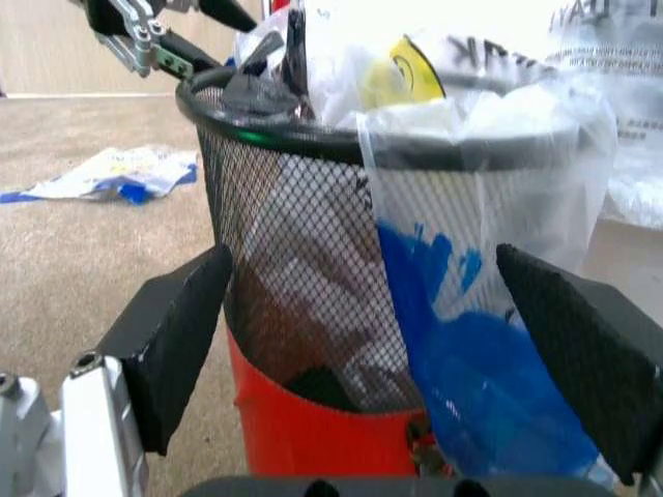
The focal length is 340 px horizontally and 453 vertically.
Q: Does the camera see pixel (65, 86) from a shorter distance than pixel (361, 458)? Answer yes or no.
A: no
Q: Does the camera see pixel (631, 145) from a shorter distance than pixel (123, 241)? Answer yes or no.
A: yes
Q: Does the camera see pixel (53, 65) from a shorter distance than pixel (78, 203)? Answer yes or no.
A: no
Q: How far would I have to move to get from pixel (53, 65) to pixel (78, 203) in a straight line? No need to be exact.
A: 133 cm
